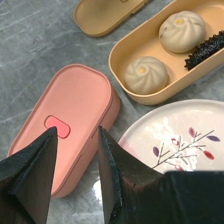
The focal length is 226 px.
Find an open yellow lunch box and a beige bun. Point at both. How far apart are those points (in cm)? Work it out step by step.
Open yellow lunch box: pixel (223, 11), depth ≈ 31.0 cm
Beige bun: pixel (181, 30), depth ≈ 29.3 cm
Offset across the image ≈ 7.4 cm
Depth offset = 31.0 - 29.3 = 1.7 cm
Distance = √(offset across the image² + depth offset²) = √(7.4² + 1.7²) = 7.6 cm
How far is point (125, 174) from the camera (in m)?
0.074
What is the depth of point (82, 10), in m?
0.432
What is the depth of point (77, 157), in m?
0.281
